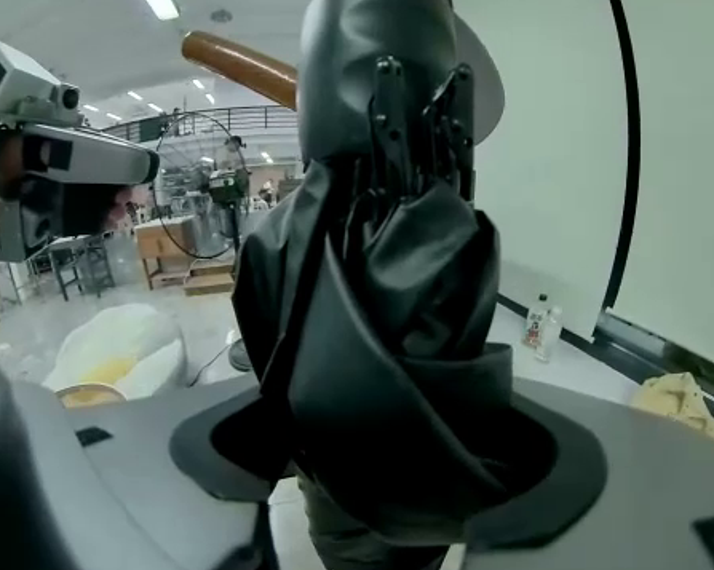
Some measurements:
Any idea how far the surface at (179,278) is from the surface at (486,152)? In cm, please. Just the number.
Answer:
395.1
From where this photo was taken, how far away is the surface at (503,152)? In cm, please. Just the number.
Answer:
85.2
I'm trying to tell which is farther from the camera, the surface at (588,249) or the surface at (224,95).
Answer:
surface at (224,95)
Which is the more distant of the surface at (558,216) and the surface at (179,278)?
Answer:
surface at (179,278)
